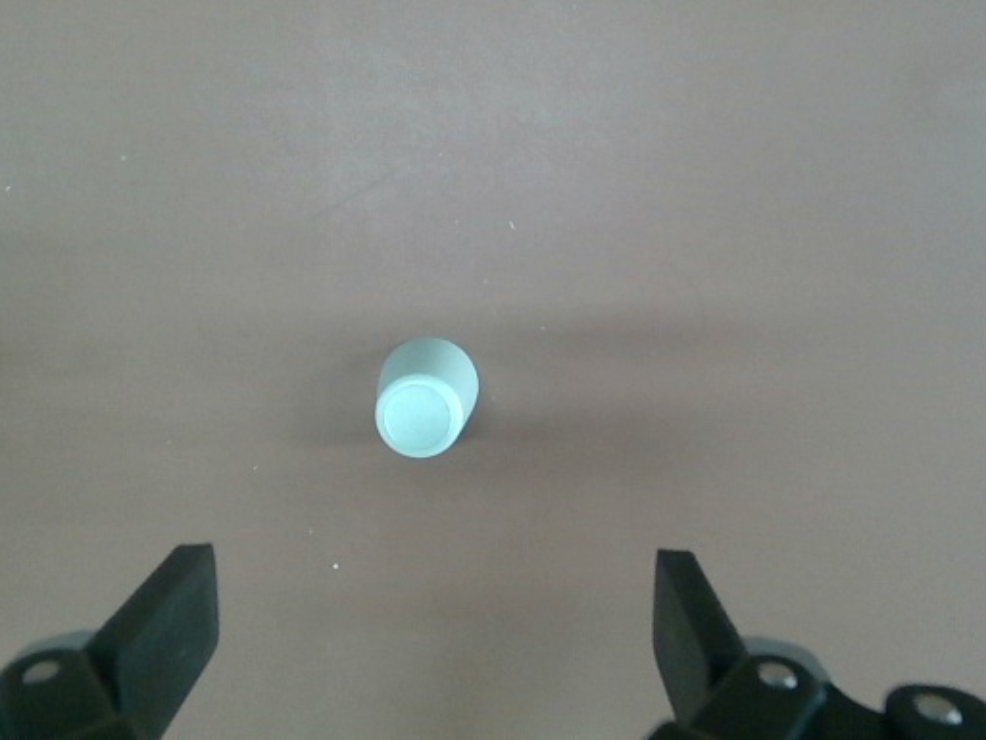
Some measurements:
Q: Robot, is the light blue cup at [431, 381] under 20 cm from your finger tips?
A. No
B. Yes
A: A. No
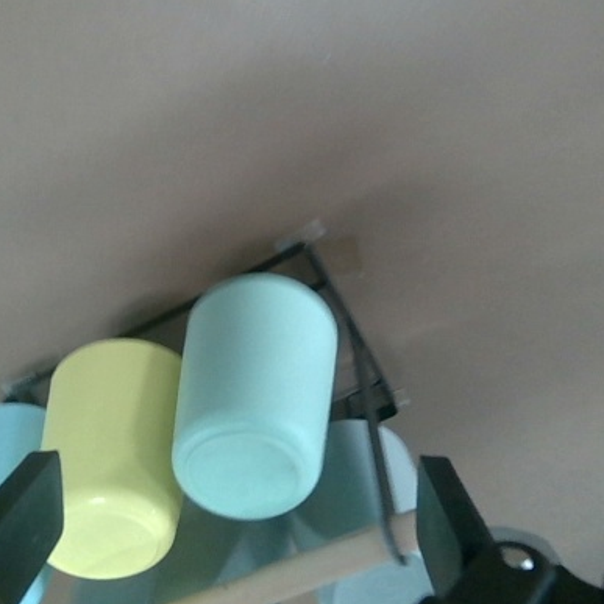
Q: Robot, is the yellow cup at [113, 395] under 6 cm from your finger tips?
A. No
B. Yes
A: A. No
